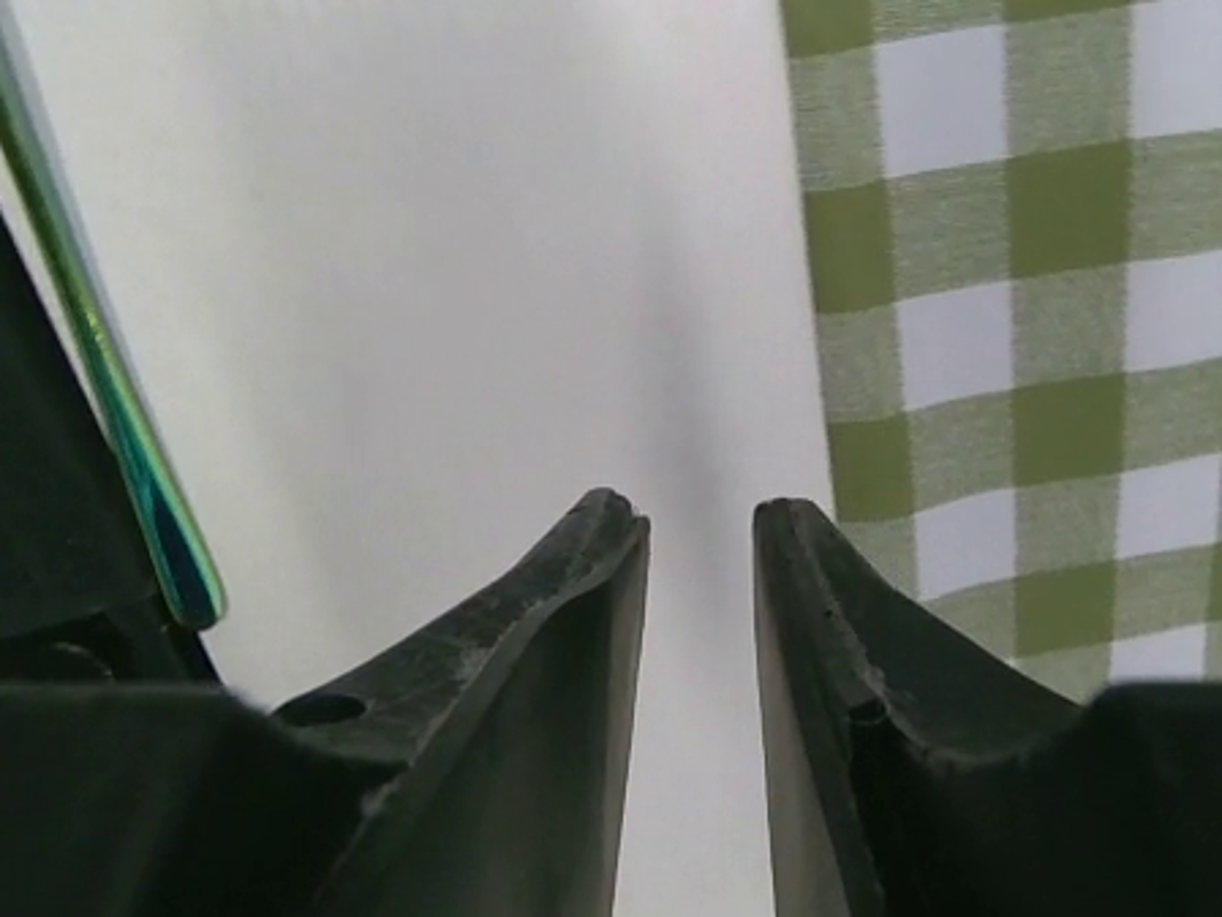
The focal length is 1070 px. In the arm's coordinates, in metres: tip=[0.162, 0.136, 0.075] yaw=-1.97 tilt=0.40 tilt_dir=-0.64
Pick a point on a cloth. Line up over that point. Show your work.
Cloth: pixel (1158, 191)
Going straight down, the gripper lands at: (667, 309)
Error right in the picture ≈ 0.095 m
Error up in the picture ≈ 0.021 m
Picture right, in the arm's axes = (cos(yaw), sin(yaw)) = (cos(-1.97), sin(-1.97)) = (-0.389, -0.921)
Picture up, in the arm's axes = (-sin(yaw), cos(yaw)) = (0.921, -0.389)
Move = error right × picture right + error up × picture up = 0.095 × (-0.389, -0.921) + 0.021 × (0.921, -0.389) = (-0.018, -0.096) m
New position = tip + move = (0.162, 0.136) + (-0.018, -0.096) = (0.144, 0.040) m
Length of the move = √((-0.018)² + (-0.096)²) = 0.098 m
Lined up before the move (within 0.02 m)? 0.098 ≥ 0.02, so no
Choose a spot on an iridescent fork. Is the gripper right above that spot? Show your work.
Iridescent fork: pixel (42, 191)
Going straight down, the gripper lands at: (667, 309)
Error right in the picture ≈ -0.108 m
Error up in the picture ≈ 0.028 m
Picture right, in the arm's axes = (cos(yaw), sin(yaw)) = (cos(-1.97), sin(-1.97)) = (-0.389, -0.921)
Picture up, in the arm's axes = (-sin(yaw), cos(yaw)) = (0.921, -0.389)
Move = error right × picture right + error up × picture up = -0.108 × (-0.389, -0.921) + 0.028 × (0.921, -0.389) = (0.068, 0.089) m
New position = tip + move = (0.162, 0.136) + (0.068, 0.089) = (0.230, 0.225) m
Length of the move = √(0.068² + 0.089²) = 0.112 m
Lined up (within 0.02 m)? 0.112 ≥ 0.02, so no
